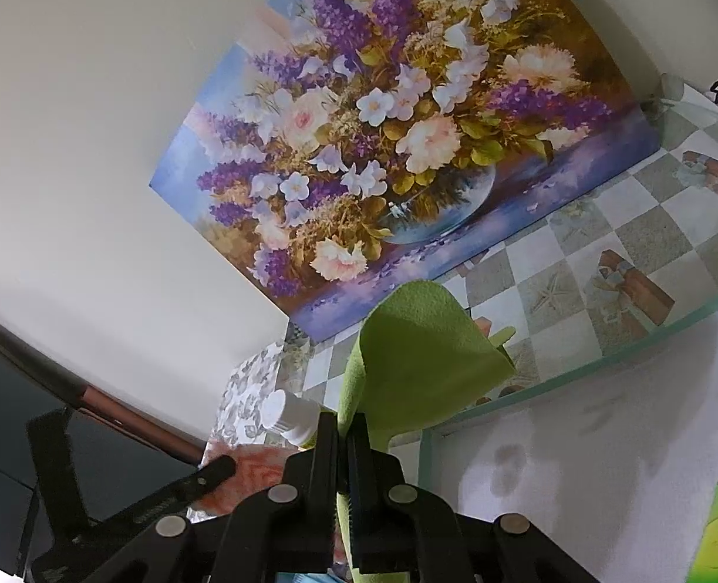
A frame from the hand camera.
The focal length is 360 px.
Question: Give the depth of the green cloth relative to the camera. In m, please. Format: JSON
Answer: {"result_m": 0.139}

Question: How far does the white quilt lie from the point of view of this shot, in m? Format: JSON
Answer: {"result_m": null}

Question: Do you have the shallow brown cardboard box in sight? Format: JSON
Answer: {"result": false}

